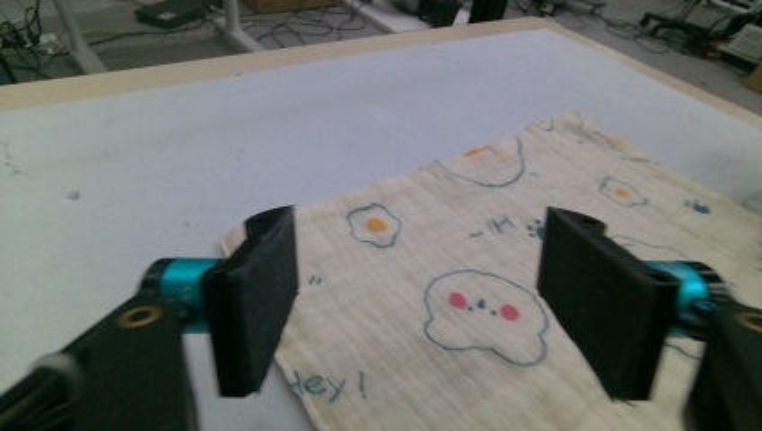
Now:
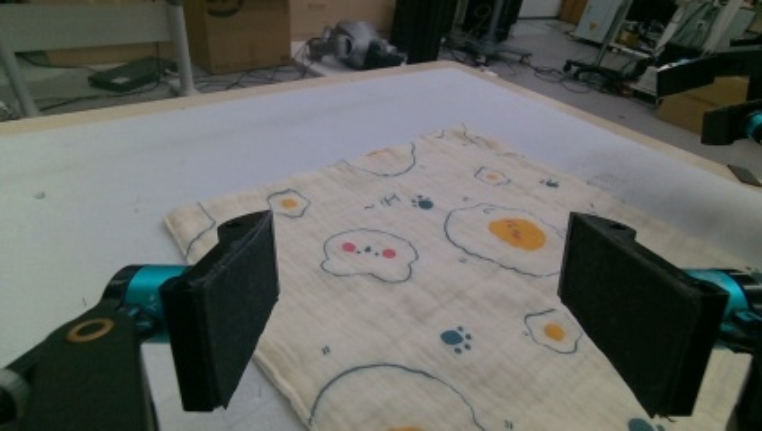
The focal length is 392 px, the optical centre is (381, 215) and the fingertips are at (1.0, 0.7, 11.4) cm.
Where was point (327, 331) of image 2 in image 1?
out of view
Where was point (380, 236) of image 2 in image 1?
[494, 283]
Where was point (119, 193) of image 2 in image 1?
[166, 195]
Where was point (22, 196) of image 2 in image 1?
[54, 196]
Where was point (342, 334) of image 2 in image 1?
out of view
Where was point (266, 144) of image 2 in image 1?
[340, 131]
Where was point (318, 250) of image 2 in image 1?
[419, 303]
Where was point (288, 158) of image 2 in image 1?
[368, 155]
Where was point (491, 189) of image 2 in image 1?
[624, 212]
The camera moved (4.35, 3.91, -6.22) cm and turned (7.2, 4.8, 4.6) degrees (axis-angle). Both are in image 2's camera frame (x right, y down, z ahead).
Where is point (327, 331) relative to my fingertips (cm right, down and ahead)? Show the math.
In image 1: out of view, so can't triangulate
Estimated depth ≈ 18.7 cm
Right of the camera = (x - centre x) * depth / focal length = (327 - 381) * 18.7 / 392 = -2.6 cm
Down from the camera = (y - centre y) * depth / focal length = (331 - 215) * 18.7 / 392 = 5.5 cm
From the fingertips = (right, down, depth) - fingertips = (-2.6, 5.5, 18.7) - (1.0, 0.7, 11.4) = (-3.6, 4.8, 7.3) cm
Between the fingers? no
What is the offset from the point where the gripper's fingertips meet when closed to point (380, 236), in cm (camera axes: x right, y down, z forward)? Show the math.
In image 1: (494, 283)
Lens distortion: small
Without the rotation = (494, 283) rotated by (-7.2, -4.8, -4.6) degrees = (469, 325)
Parallax in x = 469 - 380 = 89 px
Pixels from centre = 469 - 381 = 88 px
Depth = (focal length * move right - pixels from centre * move ahead) / parallax = (392 * 4.35 - 88 * (-6.22)) / 89 = (1705.2 - (-547.36)) / 89 = 2252.56 / 89 = 25.3 cm
Right of the camera = (x - centre x) * depth / focal length = (380 - 381) * 25.3 / 392 = -0.1 cm
Down from the camera = (y - centre y) * depth / focal length = (236 - 215) * 25.3 / 392 = 1.4 cm
From the fingertips = (right, down, depth) - fingertips = (-0.1, 1.4, 25.3) - (1.0, 0.7, 11.4) = (-1.1, 0.7, 13.9) cm
Between the fingers? no
